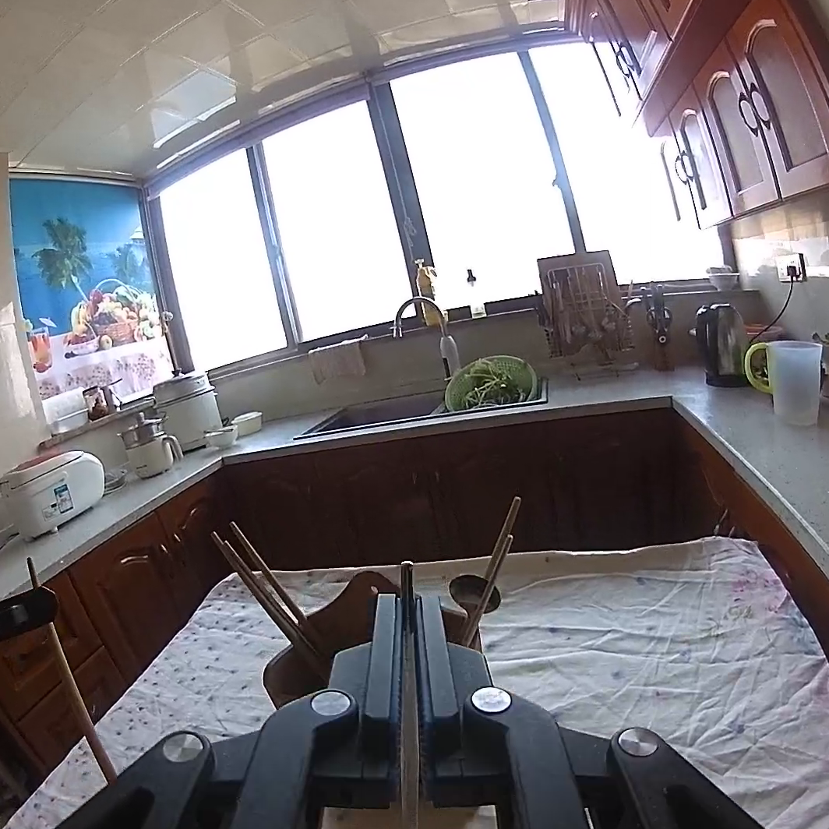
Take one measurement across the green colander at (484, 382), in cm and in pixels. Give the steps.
Actual size ≈ 30.5 cm
Opposite edges: (446, 389), (536, 374)
Size in the image = √((536 - 446)² + (389 - 374)²) = 91 px
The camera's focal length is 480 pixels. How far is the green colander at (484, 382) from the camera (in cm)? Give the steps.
Depth = focal length · actual size / size in the image = 480 · 30.5 / 91 = 160.9 cm
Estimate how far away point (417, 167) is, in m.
1.74
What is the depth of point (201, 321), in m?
2.27
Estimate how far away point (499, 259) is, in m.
1.78
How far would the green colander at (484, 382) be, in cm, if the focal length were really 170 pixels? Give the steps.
Depth = focal length · actual size / size in the image = 170 · 30.5 / 91 = 57.0 cm
